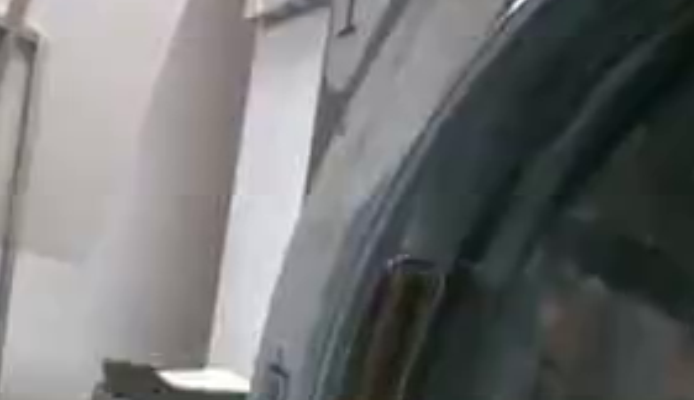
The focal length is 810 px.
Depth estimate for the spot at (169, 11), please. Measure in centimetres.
Roughly 164 cm.
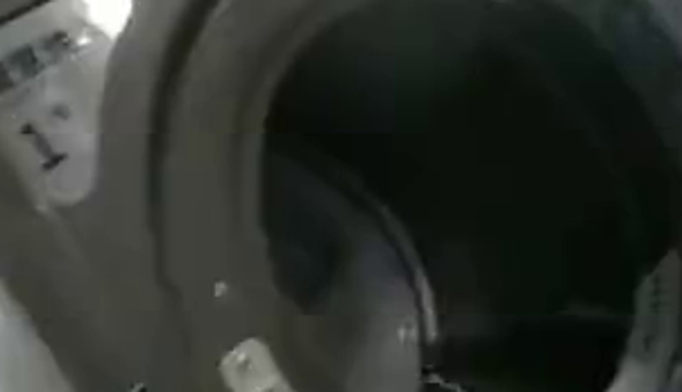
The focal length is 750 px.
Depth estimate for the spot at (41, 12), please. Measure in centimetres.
Roughly 46 cm.
